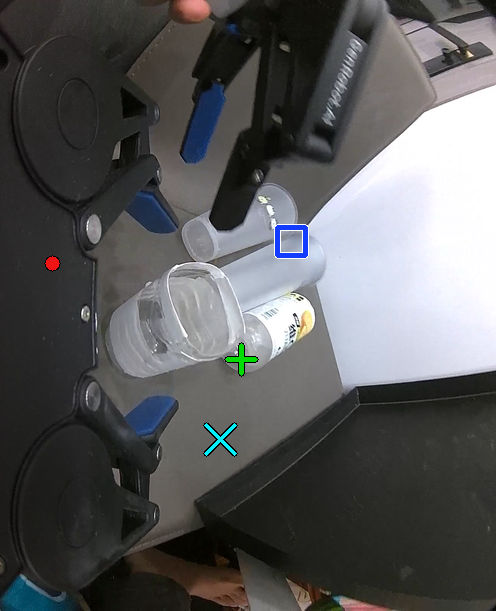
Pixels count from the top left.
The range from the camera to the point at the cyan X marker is 27.5 cm.
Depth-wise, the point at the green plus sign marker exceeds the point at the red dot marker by 25.0 cm.
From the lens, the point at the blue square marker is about 38.0 cm away.
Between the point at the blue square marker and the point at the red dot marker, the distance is 36.3 cm.
